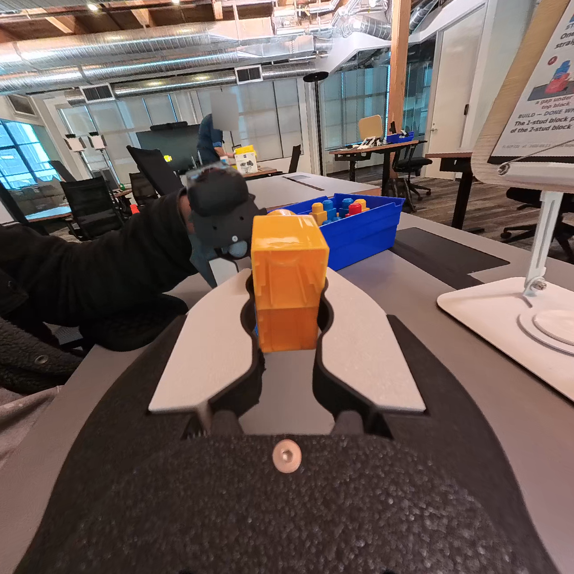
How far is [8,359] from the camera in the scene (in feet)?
0.962

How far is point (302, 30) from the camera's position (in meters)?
4.373

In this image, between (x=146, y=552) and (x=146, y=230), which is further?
(x=146, y=230)

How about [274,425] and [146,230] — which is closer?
[274,425]

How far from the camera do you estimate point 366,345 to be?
0.080 metres

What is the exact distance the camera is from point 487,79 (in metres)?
3.751

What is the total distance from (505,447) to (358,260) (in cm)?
35.8

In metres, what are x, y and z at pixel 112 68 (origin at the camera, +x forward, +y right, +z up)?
(4.486, -3.249, 4.062)

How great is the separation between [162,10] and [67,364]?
248.17 inches

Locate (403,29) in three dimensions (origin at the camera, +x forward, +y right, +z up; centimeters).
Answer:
(343.8, 165.8, 367.7)

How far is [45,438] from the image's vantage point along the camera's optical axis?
24.4 centimetres

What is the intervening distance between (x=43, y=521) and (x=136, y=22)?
676.4 centimetres

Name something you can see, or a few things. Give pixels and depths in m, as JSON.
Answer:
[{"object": "orange block", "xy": [287, 285], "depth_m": 0.105}]

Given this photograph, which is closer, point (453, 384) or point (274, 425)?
point (453, 384)

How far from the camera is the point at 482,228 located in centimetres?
236.9

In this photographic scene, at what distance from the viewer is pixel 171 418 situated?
6.0cm

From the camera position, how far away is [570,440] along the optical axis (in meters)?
0.181

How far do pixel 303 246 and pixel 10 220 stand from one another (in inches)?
38.08
